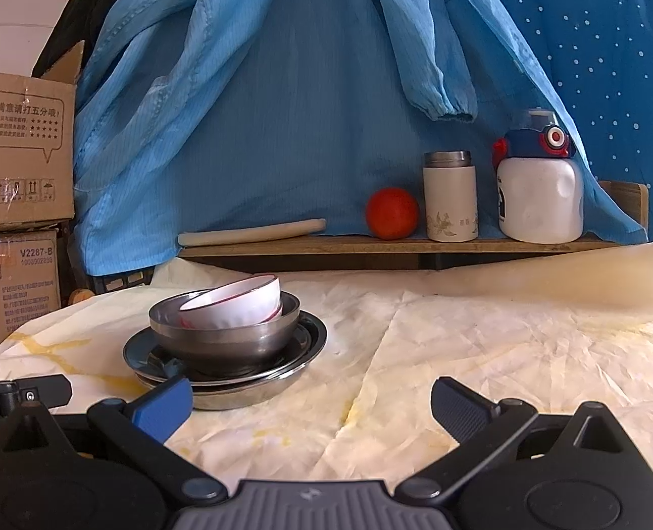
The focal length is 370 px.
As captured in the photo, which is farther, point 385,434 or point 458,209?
point 458,209

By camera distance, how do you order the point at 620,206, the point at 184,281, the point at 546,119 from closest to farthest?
the point at 546,119 < the point at 620,206 < the point at 184,281

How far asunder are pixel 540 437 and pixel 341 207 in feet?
1.671

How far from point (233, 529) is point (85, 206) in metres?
0.520

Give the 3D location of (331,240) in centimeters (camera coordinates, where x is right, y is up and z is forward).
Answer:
(0.6, 3.4, 51.8)

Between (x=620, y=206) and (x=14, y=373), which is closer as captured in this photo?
(x=14, y=373)

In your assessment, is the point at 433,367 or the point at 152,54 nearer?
the point at 433,367

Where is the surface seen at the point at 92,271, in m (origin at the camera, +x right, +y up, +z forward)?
(-0.337, -0.004, 0.466)

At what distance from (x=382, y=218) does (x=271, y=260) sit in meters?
0.187

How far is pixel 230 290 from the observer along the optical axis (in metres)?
0.340

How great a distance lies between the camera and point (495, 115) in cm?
45.2

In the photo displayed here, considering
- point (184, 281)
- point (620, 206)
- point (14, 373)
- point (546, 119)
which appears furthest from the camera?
point (184, 281)

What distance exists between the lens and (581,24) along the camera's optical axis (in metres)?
0.368

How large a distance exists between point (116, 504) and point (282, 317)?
0.761 feet

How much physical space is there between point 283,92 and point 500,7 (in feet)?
1.163

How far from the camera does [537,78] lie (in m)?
0.367

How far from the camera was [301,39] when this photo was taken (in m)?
0.517

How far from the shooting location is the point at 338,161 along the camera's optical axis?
548 mm

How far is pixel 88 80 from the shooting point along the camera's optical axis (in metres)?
0.430

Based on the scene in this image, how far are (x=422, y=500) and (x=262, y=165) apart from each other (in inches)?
22.31

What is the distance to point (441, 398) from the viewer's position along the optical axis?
4.96 inches

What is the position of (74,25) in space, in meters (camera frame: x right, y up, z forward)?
(-0.499, 0.500, 0.512)

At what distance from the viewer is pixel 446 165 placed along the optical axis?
420 millimetres
